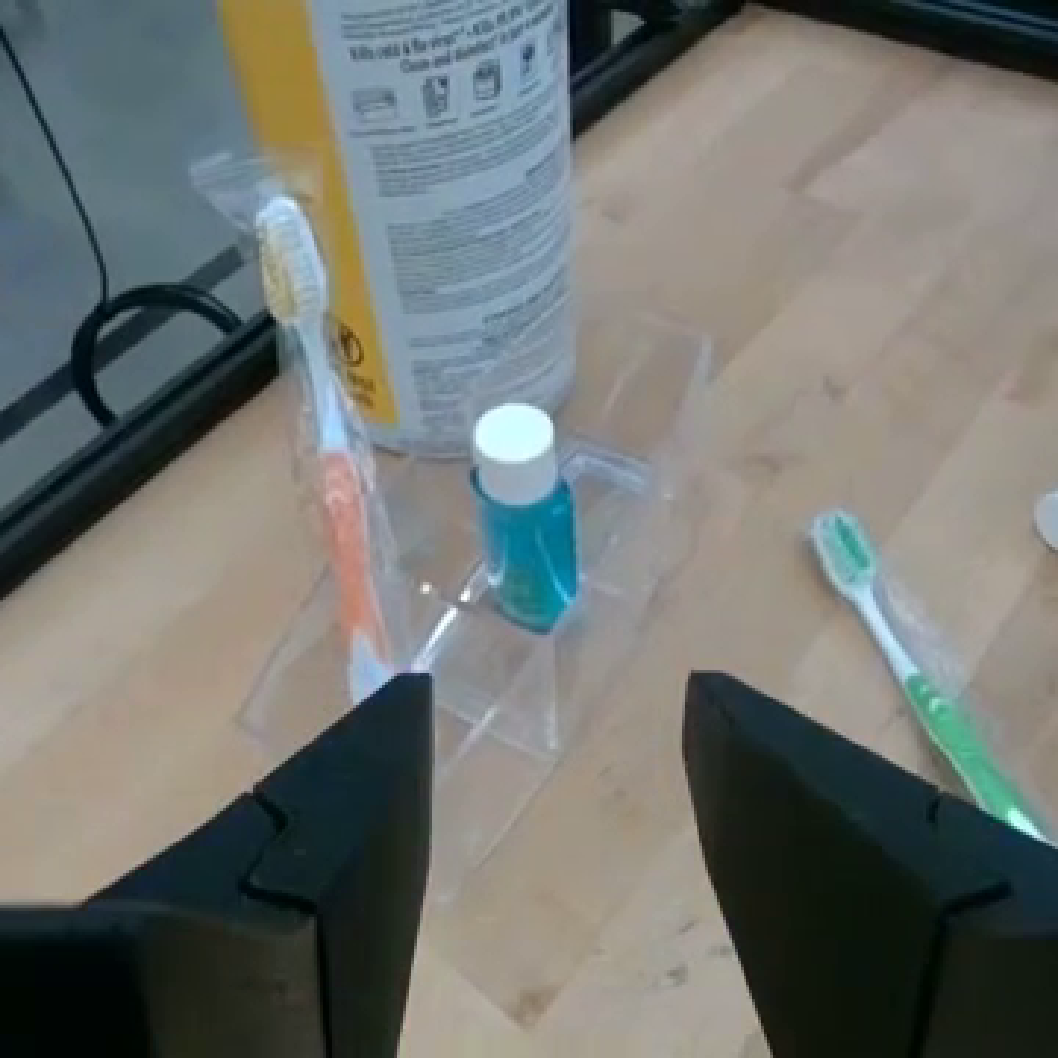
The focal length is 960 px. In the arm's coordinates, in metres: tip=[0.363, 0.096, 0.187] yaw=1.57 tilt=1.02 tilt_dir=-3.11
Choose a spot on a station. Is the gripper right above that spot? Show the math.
Station: pixel (489, 601)
Where the gripper would land: (549, 1045)
Error right in the image ≈ -0.014 m
Error up in the image ≈ 0.145 m
Image right, in the arm's axes = (cos(yaw), sin(yaw)) = (cos(1.57), sin(1.57)) = (0.001, 1.000)
Image up, in the arm's axes = (-sin(yaw), cos(yaw)) = (-1.000, 0.001)
Move = error right × image right + error up × image up = -0.014 × (0.001, 1.000) + 0.145 × (-1.000, 0.001) = (-0.145, -0.014) m
Target = tip + move = (0.363, 0.096) + (-0.145, -0.014) = (0.218, 0.082) m
Length of the move = √((-0.145)² + (-0.014)²) = 0.146 m
Lined up (within 0.02 m)? 0.146 ≥ 0.02, so no
